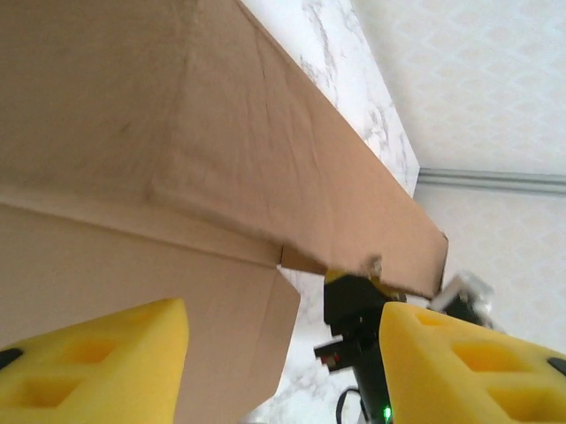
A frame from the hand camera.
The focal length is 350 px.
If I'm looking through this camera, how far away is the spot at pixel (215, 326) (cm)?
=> Around 30.5 centimeters.
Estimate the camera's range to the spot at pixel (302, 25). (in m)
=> Around 0.357 meters.
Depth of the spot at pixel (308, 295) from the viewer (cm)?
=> Around 44.1 centimeters.
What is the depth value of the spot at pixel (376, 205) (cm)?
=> Around 16.0 centimeters.
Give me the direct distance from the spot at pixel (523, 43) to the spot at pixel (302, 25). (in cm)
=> Around 29.8 centimeters.
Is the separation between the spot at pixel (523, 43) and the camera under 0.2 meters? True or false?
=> False.
